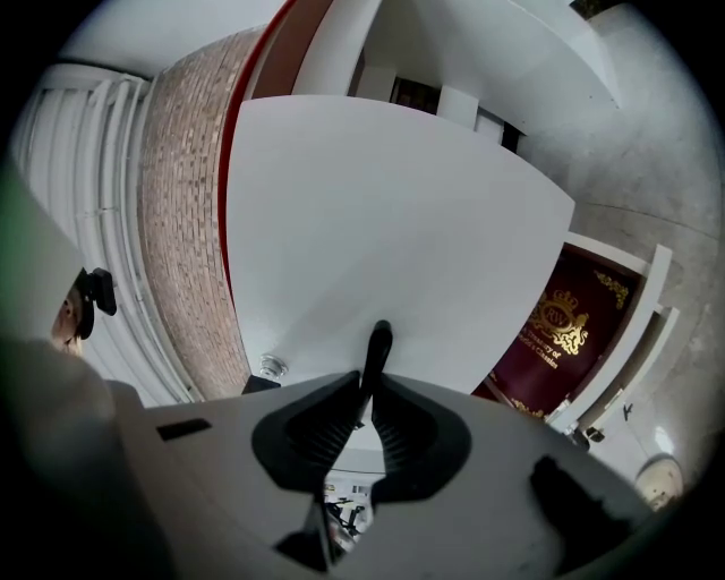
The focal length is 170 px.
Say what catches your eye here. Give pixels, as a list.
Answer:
- handle [378,346]

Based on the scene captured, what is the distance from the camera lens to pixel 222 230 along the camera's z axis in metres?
0.16

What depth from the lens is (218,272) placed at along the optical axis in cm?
87.9

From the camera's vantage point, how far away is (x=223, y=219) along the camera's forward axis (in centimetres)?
15.4

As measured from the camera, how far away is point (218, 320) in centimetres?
104.4

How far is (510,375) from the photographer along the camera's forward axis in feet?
0.67
